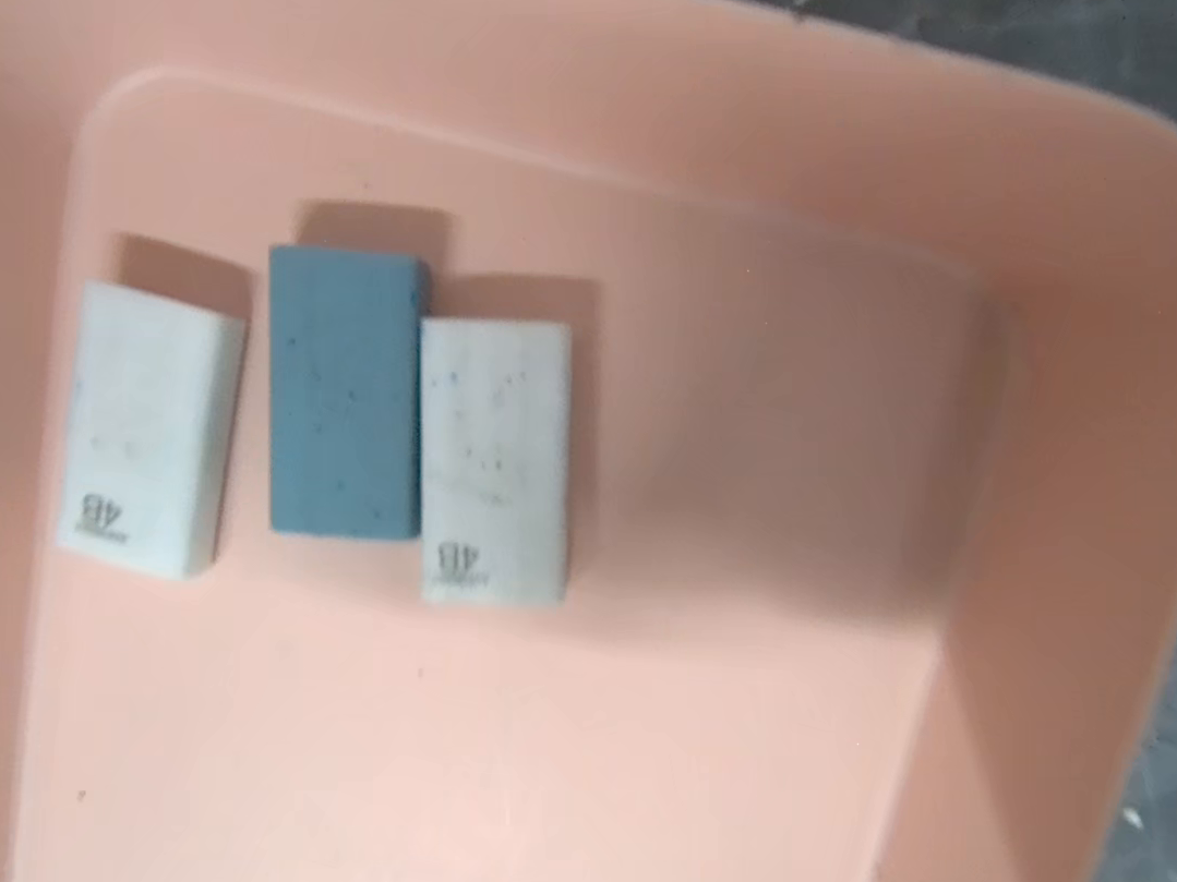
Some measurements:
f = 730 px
[INFO] the blue eraser seen at (343, 299) width, estimated: 24 mm.
[INFO] sensor-to-salmon-pink storage box distance: 127 mm.
[INFO] distance from camera to the blue eraser seen at (343, 299): 120 mm.
[INFO] the white eraser seen at (154, 398) estimated length: 44 mm.
